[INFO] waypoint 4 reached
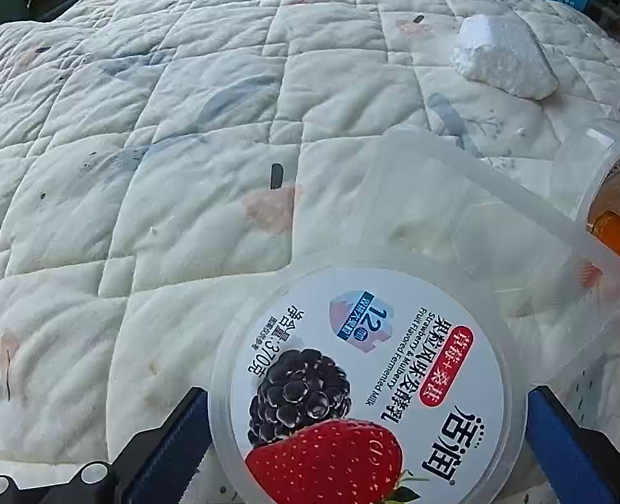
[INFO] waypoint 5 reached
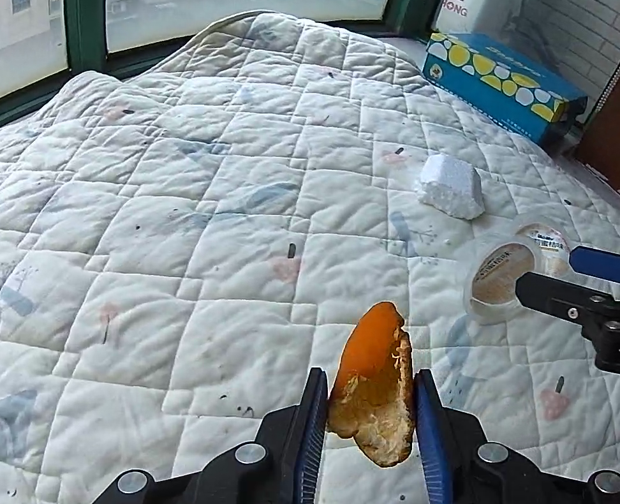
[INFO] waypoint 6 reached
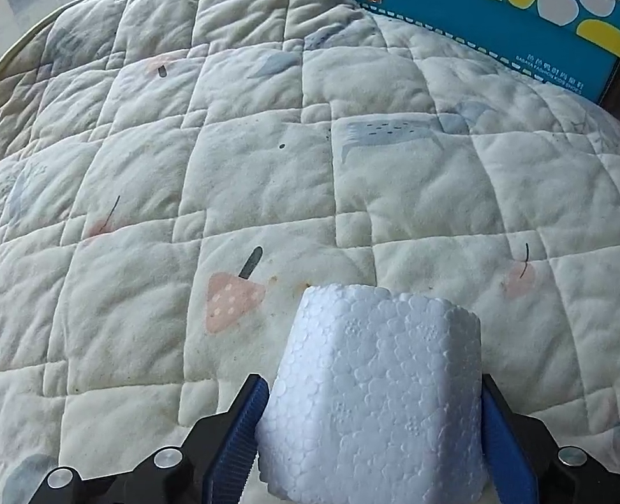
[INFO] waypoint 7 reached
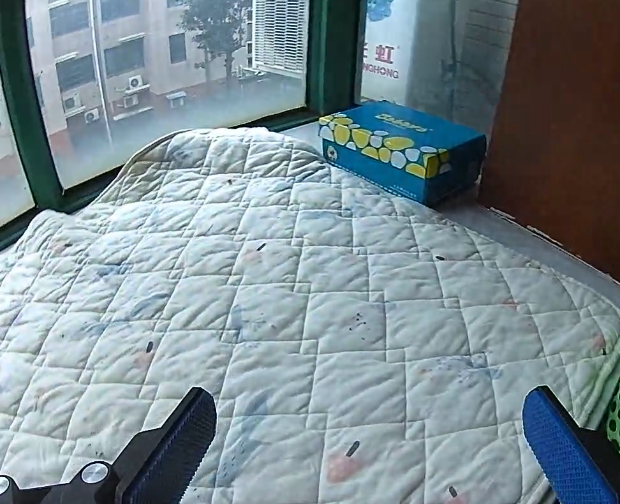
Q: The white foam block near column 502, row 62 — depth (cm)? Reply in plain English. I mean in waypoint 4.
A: About 18.0 centimetres from the camera.
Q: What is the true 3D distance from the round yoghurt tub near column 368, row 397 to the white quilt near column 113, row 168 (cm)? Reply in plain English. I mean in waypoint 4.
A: Around 15.3 centimetres.
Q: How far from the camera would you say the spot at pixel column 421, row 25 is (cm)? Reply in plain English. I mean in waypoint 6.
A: Looks like 25.6 centimetres.
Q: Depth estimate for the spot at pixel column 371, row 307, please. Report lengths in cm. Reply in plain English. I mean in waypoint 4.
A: The camera is 10.6 centimetres from the spot at pixel column 371, row 307.
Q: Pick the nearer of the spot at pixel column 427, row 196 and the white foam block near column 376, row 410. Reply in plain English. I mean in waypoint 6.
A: The white foam block near column 376, row 410 is in front.
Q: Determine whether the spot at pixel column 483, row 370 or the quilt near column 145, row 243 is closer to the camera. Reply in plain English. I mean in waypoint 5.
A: The spot at pixel column 483, row 370, I think.
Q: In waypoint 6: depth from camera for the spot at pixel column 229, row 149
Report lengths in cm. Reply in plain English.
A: About 19.6 centimetres from the camera.
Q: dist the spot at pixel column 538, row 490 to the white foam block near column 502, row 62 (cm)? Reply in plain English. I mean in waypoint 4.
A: My estimate is 20.6 centimetres.
